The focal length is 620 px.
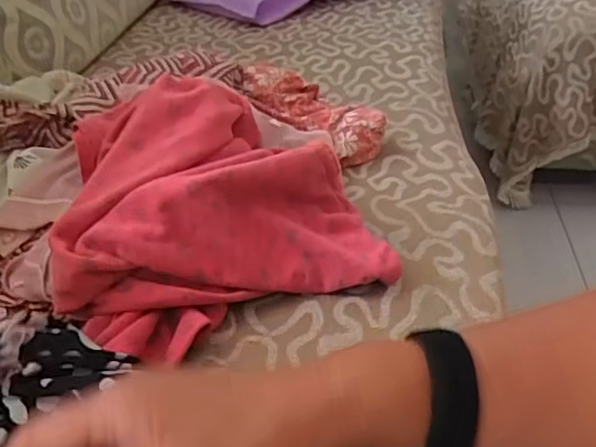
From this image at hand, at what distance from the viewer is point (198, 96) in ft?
1.686

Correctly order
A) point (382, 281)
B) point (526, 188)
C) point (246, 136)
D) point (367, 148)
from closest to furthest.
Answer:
point (382, 281) < point (246, 136) < point (367, 148) < point (526, 188)

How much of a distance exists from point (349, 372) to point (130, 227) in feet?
0.767

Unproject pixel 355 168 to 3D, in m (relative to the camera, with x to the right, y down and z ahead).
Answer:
(0.061, -0.058, 0.661)

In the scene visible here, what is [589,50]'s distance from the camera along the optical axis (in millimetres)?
1036

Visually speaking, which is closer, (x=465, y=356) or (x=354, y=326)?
(x=465, y=356)

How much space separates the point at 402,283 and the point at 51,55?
23.47 inches

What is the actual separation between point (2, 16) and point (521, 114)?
0.838m

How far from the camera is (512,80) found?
3.723ft

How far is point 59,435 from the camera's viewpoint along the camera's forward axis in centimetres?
25.5

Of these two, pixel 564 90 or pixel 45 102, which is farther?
pixel 564 90

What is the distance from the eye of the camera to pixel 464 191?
0.622 meters

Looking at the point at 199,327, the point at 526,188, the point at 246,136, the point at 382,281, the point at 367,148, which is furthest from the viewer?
the point at 526,188

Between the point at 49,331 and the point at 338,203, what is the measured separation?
265 millimetres

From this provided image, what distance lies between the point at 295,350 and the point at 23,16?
1.956 feet

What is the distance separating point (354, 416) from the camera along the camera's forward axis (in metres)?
0.255

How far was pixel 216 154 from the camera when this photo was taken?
1.602 feet

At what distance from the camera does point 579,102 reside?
1081mm

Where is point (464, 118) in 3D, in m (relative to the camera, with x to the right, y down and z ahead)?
(0.356, -0.224, 1.336)

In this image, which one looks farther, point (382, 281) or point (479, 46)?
point (479, 46)

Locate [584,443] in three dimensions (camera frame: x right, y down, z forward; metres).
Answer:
(0.128, 0.098, 0.279)

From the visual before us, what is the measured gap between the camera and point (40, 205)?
0.541 m

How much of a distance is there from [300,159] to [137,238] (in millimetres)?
137
